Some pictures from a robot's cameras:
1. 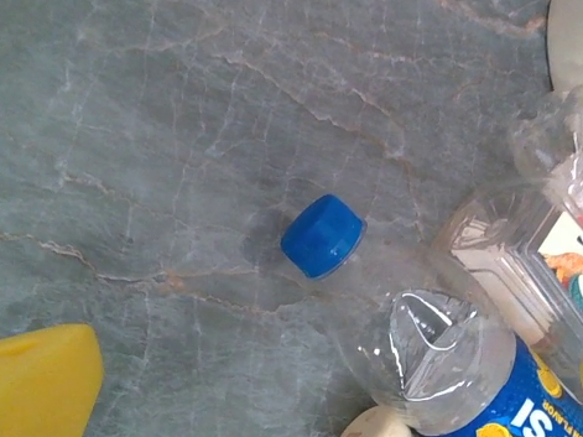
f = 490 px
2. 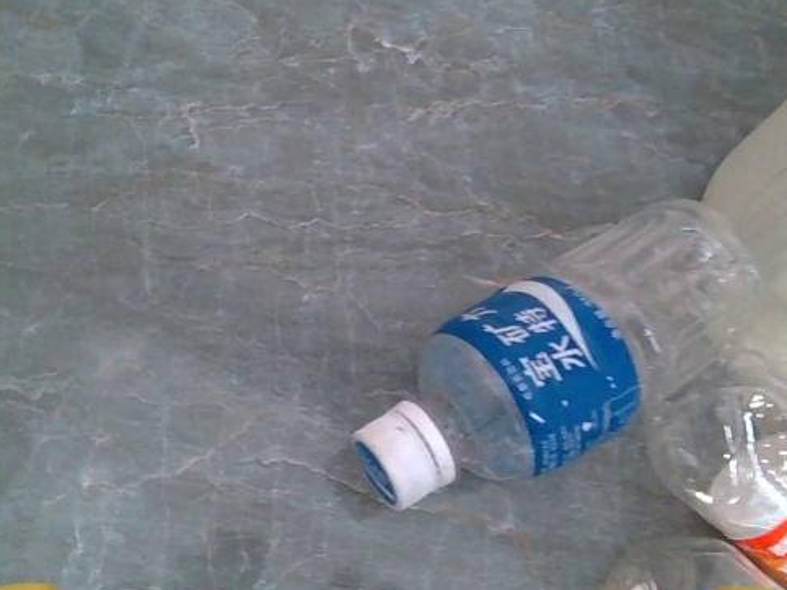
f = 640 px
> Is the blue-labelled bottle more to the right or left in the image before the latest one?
right
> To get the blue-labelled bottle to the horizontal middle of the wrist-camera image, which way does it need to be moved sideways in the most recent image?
left
